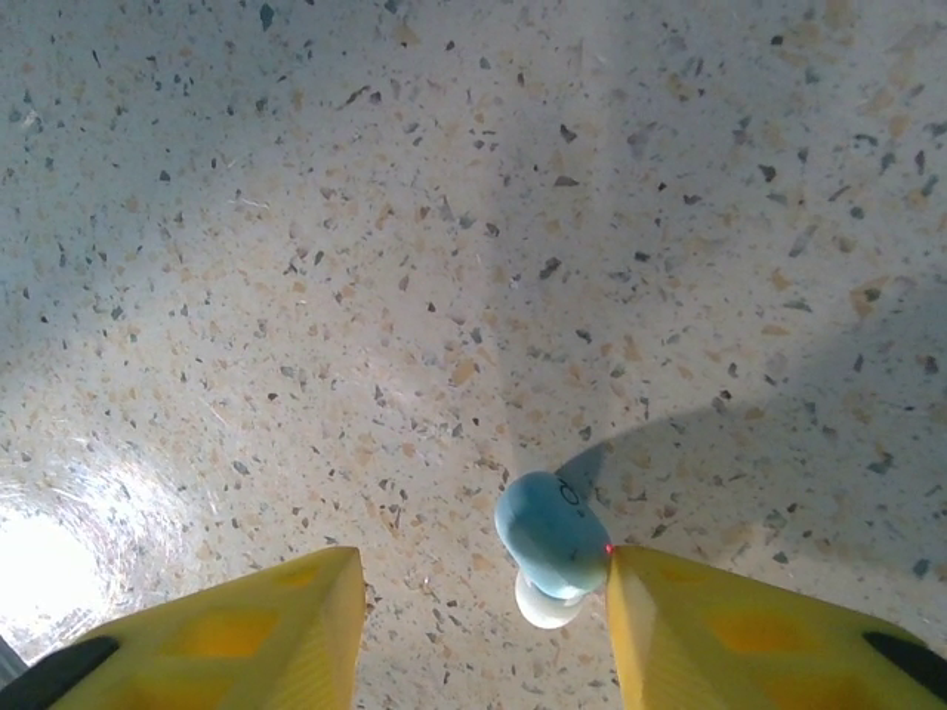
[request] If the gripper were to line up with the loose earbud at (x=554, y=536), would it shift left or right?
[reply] It's right for the loose earbud at (x=554, y=536).
